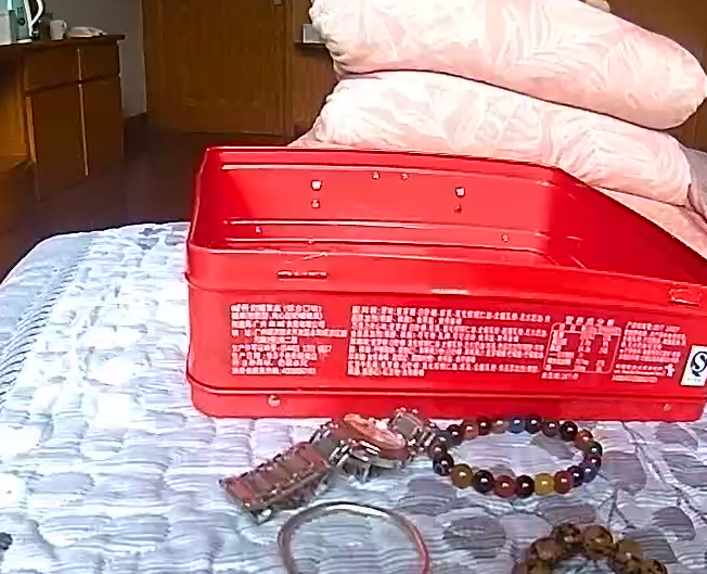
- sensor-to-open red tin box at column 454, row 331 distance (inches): 10.0
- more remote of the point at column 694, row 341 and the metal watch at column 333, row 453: point at column 694, row 341
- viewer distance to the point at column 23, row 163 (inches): 82.1
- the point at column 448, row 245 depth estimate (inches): 19.0
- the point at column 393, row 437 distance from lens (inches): 9.1
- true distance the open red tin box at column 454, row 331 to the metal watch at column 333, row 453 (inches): 2.8
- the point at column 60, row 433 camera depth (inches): 9.2
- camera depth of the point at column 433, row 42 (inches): 39.8
